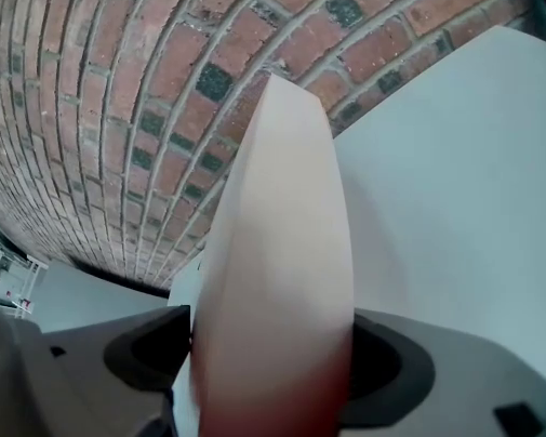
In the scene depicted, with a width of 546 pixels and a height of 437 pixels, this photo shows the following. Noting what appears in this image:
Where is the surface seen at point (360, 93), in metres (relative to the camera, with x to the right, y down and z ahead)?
(0.121, -0.170, 0.182)

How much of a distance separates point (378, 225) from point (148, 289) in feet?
4.588

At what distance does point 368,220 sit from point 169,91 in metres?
0.291

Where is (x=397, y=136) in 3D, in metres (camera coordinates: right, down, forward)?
(0.136, -0.090, 0.149)

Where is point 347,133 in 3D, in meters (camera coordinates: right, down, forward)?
(0.103, -0.117, 0.205)

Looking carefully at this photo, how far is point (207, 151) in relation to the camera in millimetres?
249

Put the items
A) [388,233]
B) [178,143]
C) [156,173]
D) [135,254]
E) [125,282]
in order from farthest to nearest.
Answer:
[125,282], [135,254], [156,173], [178,143], [388,233]

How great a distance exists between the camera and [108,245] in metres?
0.471

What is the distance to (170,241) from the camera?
1.509 feet

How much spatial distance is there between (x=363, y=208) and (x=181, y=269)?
28.88 inches

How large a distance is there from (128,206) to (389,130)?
53.0 centimetres

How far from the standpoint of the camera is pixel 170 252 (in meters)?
0.517

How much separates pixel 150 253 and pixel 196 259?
8.10 inches

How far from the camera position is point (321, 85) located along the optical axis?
18.0 centimetres

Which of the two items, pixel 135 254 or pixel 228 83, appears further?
pixel 135 254

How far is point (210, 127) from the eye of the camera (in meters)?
0.218

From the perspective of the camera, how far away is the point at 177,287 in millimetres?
584

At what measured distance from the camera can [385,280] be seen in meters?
0.118

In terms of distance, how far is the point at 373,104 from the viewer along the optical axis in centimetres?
19.1

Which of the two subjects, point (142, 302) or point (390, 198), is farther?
point (142, 302)

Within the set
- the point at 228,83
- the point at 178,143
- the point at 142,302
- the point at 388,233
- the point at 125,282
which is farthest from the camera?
the point at 125,282

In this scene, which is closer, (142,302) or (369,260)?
(369,260)

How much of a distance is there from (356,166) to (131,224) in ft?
1.818
